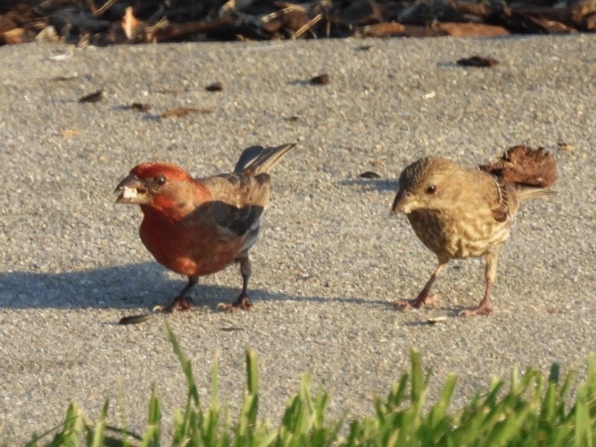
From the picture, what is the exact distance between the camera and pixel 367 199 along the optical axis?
8586 mm

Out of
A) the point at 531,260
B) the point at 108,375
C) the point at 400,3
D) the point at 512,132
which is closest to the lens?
the point at 108,375

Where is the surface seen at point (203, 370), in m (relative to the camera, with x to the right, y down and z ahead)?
(-0.44, 0.68, 6.28)

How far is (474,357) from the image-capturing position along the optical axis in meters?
6.43

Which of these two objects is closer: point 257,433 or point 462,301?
point 257,433

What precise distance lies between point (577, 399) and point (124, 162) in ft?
17.1

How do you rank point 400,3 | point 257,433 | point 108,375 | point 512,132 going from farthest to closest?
point 400,3 → point 512,132 → point 108,375 → point 257,433

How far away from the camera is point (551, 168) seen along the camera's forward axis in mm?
8594

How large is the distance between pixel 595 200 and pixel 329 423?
391 cm

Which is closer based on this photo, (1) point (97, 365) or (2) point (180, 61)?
(1) point (97, 365)

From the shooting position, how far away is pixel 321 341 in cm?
662

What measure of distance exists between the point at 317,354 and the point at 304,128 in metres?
3.54

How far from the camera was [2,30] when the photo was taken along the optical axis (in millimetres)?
11750

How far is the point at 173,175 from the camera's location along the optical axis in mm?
7125

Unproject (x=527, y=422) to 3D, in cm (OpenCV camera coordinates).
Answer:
(78, 68, 462)

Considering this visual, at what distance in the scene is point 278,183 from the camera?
8.91 meters

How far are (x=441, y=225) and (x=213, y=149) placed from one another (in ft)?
9.01

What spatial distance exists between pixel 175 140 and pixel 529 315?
138 inches

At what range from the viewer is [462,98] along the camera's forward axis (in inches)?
401

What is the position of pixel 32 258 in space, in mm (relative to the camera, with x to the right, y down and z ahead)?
(-1524, 201, 7754)

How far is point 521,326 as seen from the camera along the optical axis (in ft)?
22.4

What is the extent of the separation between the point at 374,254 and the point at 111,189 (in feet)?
6.31

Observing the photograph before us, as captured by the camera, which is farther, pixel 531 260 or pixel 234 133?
pixel 234 133
